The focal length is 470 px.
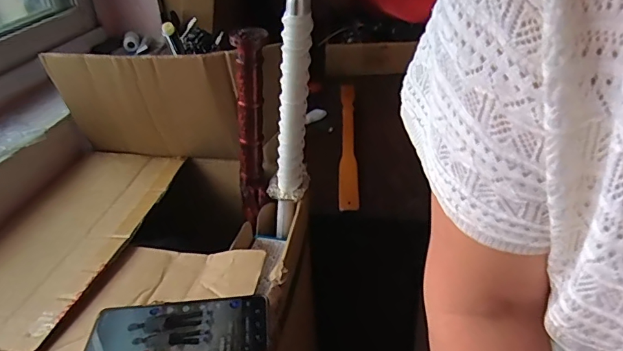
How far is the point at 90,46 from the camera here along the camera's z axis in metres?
0.941

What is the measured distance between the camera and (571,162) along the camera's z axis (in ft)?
0.651

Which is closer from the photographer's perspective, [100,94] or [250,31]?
[250,31]

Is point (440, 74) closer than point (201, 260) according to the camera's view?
Yes

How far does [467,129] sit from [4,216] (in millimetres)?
605

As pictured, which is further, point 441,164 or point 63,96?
point 63,96

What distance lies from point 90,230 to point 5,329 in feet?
0.539

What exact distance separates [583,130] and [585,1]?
49 millimetres

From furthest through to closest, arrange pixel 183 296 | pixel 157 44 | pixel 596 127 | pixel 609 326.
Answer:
pixel 157 44 > pixel 183 296 > pixel 609 326 > pixel 596 127

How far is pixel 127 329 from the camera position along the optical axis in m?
0.421

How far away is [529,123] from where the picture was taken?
0.203m

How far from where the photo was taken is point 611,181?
0.181 metres

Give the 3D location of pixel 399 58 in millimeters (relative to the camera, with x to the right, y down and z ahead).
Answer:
(222, -297, 1205)

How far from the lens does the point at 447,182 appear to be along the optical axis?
260 mm

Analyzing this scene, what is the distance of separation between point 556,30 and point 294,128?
1.307 feet

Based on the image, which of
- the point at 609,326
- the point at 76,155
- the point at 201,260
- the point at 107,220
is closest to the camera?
the point at 609,326

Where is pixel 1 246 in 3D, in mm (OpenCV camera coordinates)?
(-381, 87, 552)

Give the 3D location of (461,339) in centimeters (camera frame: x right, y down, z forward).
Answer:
(9.5, 10.4, 30.0)

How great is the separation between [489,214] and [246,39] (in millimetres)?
373

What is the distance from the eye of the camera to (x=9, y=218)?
59.6cm

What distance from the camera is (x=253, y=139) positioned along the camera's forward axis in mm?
613

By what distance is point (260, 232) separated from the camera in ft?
2.165

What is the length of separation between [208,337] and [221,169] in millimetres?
356
